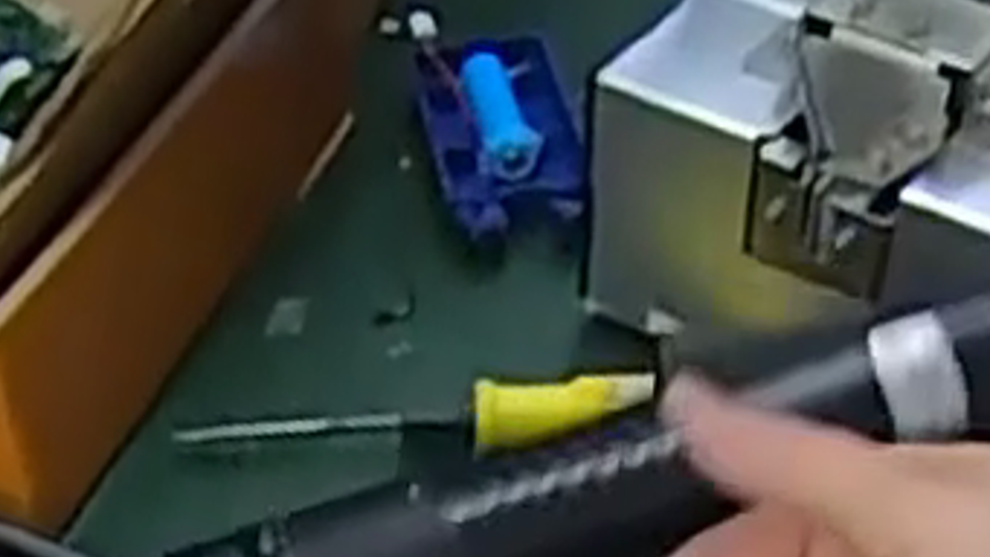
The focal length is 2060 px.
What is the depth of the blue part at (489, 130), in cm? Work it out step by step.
Opposite edges: (495, 41), (494, 250)
True size ≈ 6.3 cm
Size in pixels = √((495 - 494)² + (250 - 41)²) = 209 px
Depth = focal length · true size / size in pixels = 2060 · 6.3 / 209 = 62.1 cm
